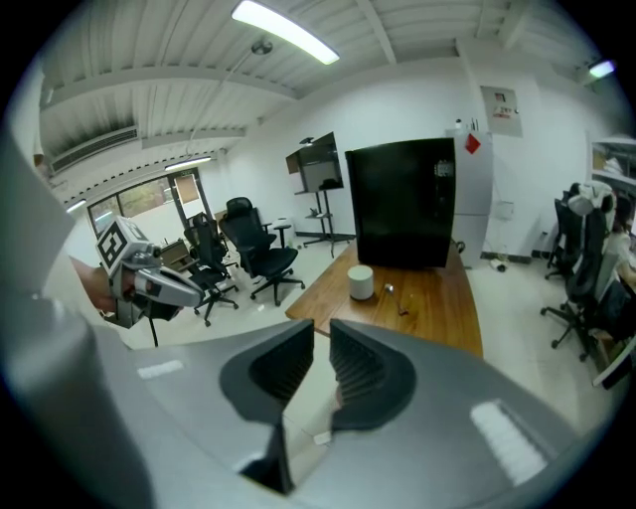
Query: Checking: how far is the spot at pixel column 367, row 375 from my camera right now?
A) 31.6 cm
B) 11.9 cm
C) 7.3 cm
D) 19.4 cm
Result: C
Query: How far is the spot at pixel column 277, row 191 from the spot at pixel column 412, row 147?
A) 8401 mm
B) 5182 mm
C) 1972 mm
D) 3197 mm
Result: D
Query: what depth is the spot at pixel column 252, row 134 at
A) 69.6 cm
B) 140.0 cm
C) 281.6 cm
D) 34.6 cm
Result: C
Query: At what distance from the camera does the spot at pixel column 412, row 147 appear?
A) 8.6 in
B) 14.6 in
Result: B
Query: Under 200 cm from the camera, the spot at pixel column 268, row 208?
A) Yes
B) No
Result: B
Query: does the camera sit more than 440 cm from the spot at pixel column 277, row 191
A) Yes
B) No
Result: B
